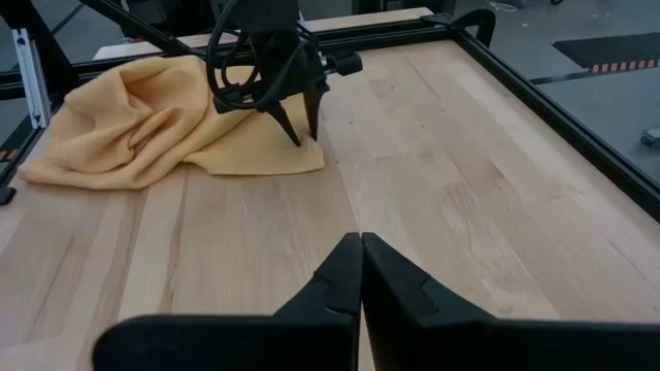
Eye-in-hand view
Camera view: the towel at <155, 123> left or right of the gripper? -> Left, no doubt.
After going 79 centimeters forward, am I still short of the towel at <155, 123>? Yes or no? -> No
